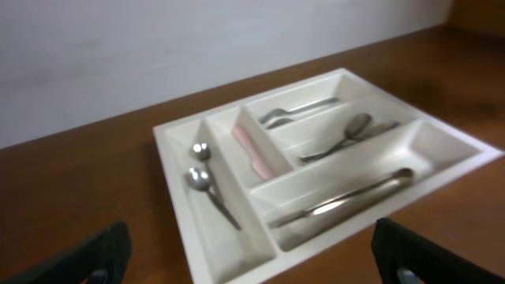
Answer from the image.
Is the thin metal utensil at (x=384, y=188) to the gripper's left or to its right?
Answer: right
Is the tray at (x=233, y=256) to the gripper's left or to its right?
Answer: left
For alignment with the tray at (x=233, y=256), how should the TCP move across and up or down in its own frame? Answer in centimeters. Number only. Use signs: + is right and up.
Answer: -2.4, -20.1
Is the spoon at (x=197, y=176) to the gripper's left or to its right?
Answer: left
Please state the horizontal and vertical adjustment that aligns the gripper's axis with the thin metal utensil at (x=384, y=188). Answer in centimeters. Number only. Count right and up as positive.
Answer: 19.8, -15.8
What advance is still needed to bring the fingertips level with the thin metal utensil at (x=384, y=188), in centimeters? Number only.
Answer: 24.3
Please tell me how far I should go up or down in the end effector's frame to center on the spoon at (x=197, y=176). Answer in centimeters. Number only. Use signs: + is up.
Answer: -15.2
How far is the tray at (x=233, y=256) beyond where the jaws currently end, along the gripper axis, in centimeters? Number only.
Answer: 15.7
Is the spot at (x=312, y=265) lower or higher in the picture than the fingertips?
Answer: lower
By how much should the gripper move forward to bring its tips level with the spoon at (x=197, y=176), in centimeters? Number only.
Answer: 26.7
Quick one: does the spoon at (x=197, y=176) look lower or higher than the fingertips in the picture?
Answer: higher
